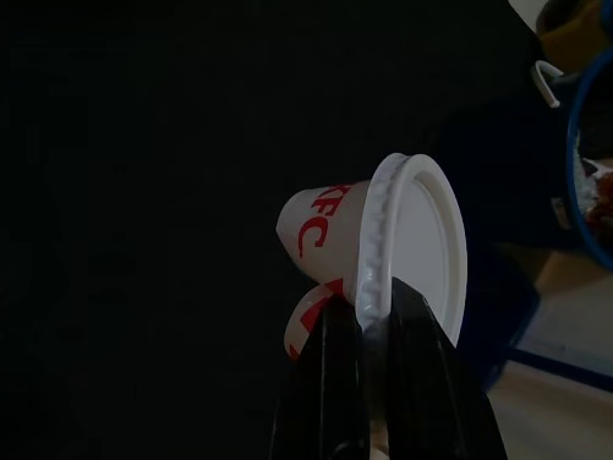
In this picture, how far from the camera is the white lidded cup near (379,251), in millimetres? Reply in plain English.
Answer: From the lens, the white lidded cup near (379,251) is about 91 millimetres away.
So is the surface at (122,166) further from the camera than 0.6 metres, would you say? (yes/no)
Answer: no
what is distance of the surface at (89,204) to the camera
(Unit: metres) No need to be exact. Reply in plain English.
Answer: From the viewpoint of this photo, the surface at (89,204) is 0.46 metres away.
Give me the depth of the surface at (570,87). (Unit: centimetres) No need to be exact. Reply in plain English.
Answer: The distance between the lens and the surface at (570,87) is 54 centimetres.
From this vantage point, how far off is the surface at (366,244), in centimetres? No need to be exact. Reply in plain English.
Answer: The camera sees the surface at (366,244) at a depth of 9 centimetres.
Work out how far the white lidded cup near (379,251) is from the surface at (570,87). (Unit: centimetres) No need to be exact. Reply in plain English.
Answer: The vector from the white lidded cup near (379,251) to the surface at (570,87) has a length of 55 centimetres.
